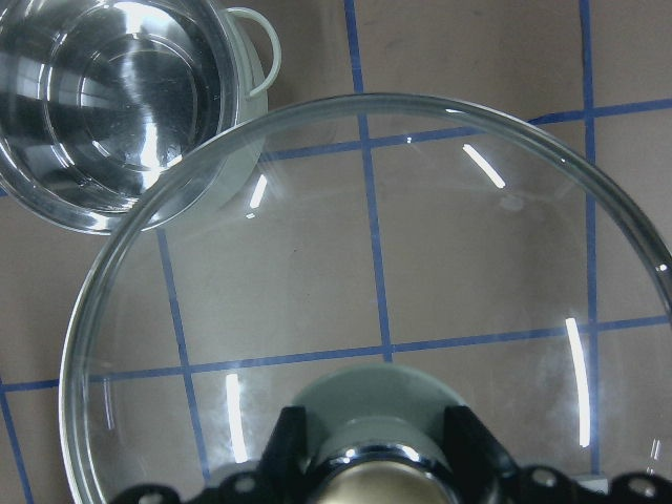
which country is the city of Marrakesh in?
Morocco
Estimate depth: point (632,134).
About 512 mm from the camera.
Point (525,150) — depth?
Its depth is about 199 mm.
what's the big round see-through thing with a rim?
a pot lid
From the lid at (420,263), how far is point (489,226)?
roughly 86 mm
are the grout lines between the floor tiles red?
No, the lines between the tiles are blue.
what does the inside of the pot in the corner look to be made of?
shiny metal, probably stainless steel
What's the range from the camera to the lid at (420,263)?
The depth is 547 mm.
